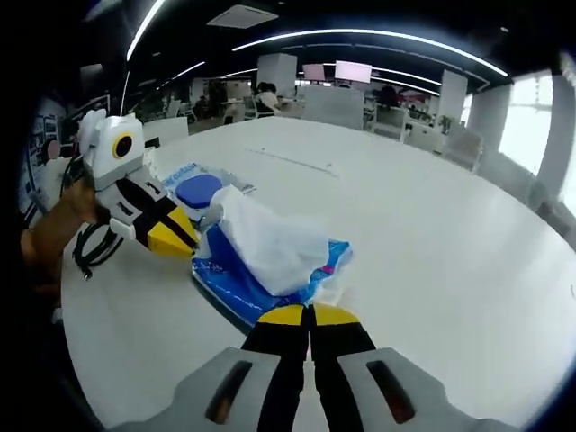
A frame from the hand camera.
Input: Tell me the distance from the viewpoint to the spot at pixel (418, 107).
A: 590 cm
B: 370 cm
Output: B
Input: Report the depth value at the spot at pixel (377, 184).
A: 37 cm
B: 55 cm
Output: A
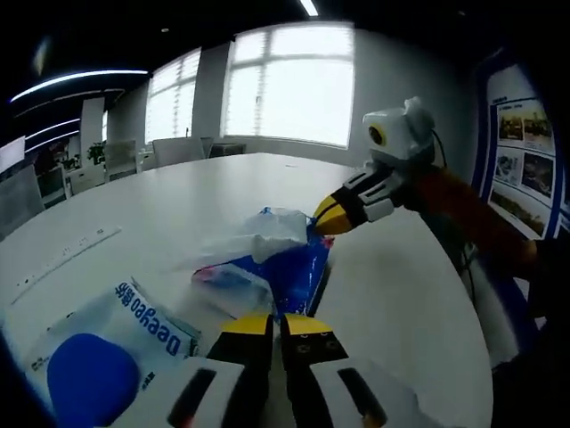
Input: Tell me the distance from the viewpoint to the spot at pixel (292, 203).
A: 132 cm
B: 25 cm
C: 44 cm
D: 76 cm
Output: C
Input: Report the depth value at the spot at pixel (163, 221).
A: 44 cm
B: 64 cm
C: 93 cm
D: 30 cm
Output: D
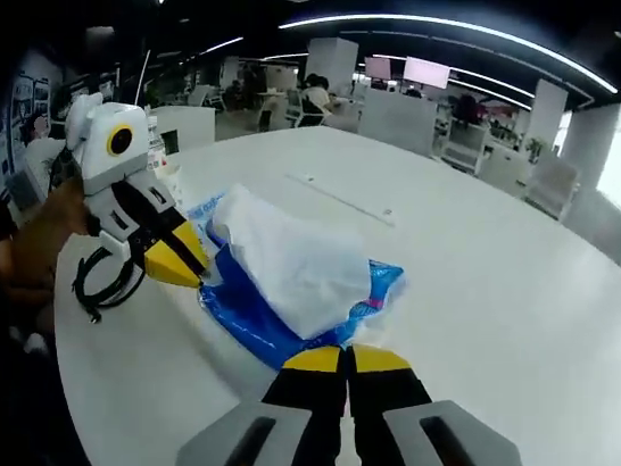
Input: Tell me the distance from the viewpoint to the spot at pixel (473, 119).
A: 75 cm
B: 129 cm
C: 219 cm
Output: C
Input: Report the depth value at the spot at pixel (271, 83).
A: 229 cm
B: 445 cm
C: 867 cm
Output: B
